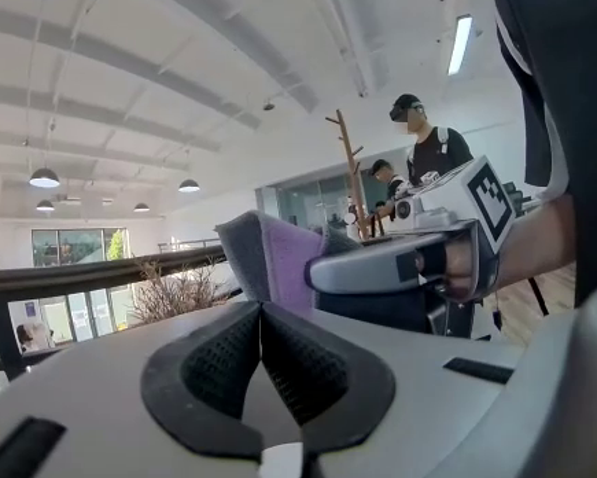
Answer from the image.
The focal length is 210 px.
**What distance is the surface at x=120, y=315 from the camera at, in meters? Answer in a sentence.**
In this image, the depth of the surface at x=120, y=315 is roughly 5.937m.

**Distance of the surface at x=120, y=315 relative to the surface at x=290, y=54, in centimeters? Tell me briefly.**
Straight-line distance, the surface at x=290, y=54 to the surface at x=120, y=315: 937.8cm.

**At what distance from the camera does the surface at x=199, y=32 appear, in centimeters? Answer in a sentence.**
In camera coordinates, the surface at x=199, y=32 has a depth of 164.7cm.

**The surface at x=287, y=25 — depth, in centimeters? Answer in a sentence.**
Looking through the camera, the surface at x=287, y=25 is about 191.6cm away.

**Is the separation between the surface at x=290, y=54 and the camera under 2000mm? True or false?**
false

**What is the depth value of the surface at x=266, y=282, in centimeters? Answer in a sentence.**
Looking through the camera, the surface at x=266, y=282 is about 16.7cm away.

